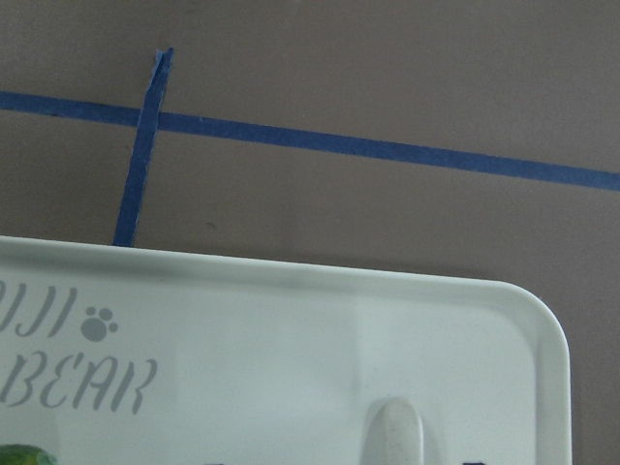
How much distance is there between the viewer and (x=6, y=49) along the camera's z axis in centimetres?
23.2

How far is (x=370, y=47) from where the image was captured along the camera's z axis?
244 mm

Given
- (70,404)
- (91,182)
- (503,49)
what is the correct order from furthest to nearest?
1. (503,49)
2. (91,182)
3. (70,404)

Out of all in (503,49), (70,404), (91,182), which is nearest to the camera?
(70,404)

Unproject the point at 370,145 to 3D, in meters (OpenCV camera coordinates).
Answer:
(0.031, -0.046, 0.232)

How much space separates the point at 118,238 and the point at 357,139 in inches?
5.05

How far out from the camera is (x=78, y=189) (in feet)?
0.720

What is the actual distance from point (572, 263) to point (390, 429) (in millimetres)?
122

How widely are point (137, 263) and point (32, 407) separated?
0.249 ft

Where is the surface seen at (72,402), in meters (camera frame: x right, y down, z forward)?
(-0.105, 0.074, 0.198)

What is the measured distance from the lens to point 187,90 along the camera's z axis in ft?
0.764

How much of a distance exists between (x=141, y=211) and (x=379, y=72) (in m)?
0.142

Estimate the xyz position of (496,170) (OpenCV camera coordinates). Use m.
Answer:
(0.096, -0.034, 0.233)

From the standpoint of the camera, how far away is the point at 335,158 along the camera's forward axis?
230mm

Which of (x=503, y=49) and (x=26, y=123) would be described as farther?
(x=503, y=49)

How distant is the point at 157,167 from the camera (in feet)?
0.734

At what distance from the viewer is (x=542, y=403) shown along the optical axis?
0.683 ft

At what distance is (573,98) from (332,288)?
0.553 ft

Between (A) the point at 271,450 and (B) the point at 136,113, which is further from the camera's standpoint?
(B) the point at 136,113

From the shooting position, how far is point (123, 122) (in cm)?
22.8

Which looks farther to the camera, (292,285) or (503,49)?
(503,49)

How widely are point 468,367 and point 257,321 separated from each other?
0.101 meters

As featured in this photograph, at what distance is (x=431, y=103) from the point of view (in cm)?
23.9
